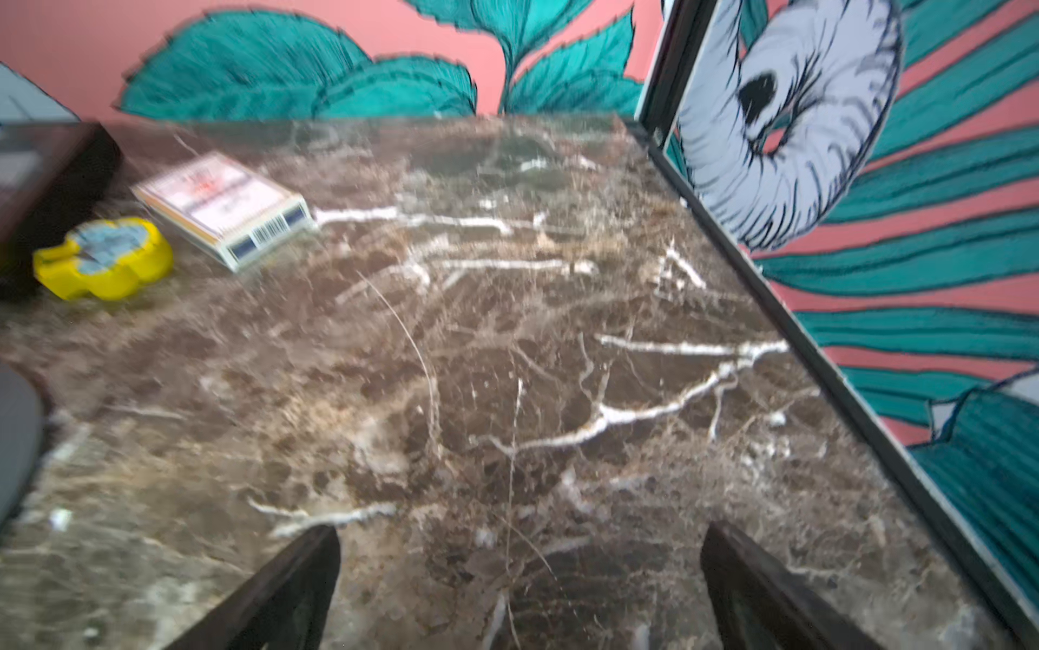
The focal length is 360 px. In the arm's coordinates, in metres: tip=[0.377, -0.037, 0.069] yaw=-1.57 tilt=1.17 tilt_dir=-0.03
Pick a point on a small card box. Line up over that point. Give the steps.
Small card box: pixel (225, 209)
Where the gripper would land: (503, 583)
Error right in the image ≈ -0.185 m
Error up in the image ≈ 0.180 m
Image right, in the arm's axes = (cos(yaw), sin(yaw)) = (cos(-1.57), sin(-1.57)) = (0.001, -1.000)
Image up, in the arm's axes = (-sin(yaw), cos(yaw)) = (1.000, 0.001)
Move = error right * image right + error up * image up = -0.185 * (0.001, -1.000) + 0.180 * (1.000, 0.001) = (0.180, 0.185) m
Goal = tip + move = (0.377, -0.037) + (0.180, 0.185) = (0.557, 0.148) m
Length of the move = sqrt(0.180^2 + 0.185^2) = 0.258 m
Lined up before the move (within 0.02 m)? 0.258 >= 0.02, so no
